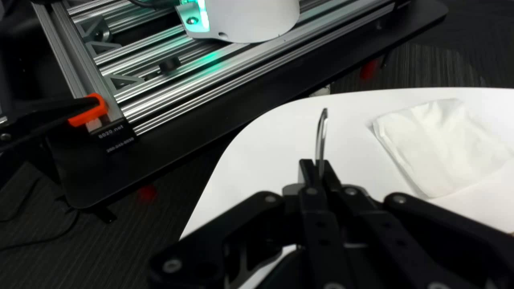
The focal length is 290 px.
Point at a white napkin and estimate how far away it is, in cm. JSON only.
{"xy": [447, 153], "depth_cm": 31.2}
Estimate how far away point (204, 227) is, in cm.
10.2
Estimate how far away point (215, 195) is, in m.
0.30
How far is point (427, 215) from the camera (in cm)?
10.9
